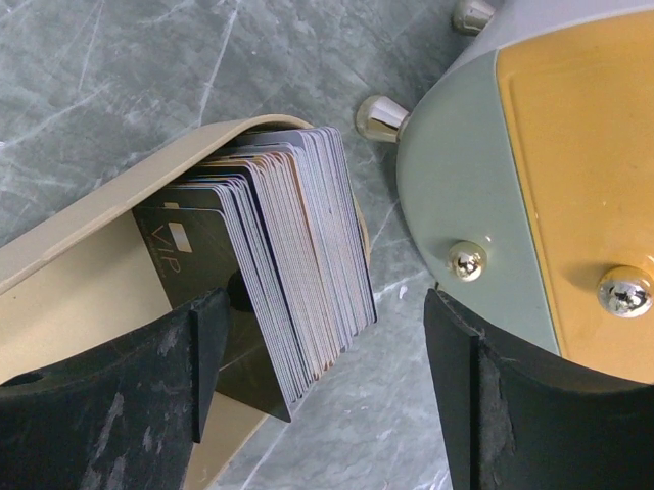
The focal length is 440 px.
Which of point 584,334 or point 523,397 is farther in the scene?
point 584,334

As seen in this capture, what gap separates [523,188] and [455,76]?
0.058m

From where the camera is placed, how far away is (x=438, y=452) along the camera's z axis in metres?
0.382

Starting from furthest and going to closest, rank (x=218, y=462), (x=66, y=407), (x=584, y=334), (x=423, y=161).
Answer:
1. (x=584, y=334)
2. (x=423, y=161)
3. (x=218, y=462)
4. (x=66, y=407)

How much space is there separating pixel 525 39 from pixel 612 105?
0.039 m

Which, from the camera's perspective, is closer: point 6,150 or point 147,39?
point 6,150

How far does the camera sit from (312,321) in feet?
0.540

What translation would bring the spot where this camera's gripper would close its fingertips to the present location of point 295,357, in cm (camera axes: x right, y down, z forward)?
(-1.1, 2.3, 1.1)

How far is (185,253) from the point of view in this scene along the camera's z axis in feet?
0.517

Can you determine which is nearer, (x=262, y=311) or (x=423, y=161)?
(x=262, y=311)

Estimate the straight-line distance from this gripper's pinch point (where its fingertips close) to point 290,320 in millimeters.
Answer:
17

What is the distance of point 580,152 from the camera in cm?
16.8

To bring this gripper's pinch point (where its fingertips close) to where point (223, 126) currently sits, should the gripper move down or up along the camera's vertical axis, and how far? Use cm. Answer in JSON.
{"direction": "up", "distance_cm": 6.1}

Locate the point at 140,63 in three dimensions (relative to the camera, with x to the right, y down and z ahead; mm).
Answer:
(-70, -68, 167)

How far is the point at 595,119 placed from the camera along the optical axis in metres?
0.157

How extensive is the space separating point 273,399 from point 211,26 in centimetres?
15.2

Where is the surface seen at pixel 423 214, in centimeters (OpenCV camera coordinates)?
(5.5, -1.7, 25.0)

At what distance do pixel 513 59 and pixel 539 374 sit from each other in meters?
0.130

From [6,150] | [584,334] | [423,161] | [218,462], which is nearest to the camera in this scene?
[6,150]

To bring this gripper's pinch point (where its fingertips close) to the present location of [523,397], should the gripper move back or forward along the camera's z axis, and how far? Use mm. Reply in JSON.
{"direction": "back", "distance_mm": 83}

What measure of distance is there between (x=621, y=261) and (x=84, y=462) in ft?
0.693

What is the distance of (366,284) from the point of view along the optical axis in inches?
7.26

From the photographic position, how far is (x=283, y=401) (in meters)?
0.160

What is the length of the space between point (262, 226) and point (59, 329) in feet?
0.270

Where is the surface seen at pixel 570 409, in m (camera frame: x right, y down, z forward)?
(0.030, 0.020, 0.052)

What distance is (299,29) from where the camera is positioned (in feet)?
0.710

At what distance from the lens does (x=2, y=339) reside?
0.481 feet
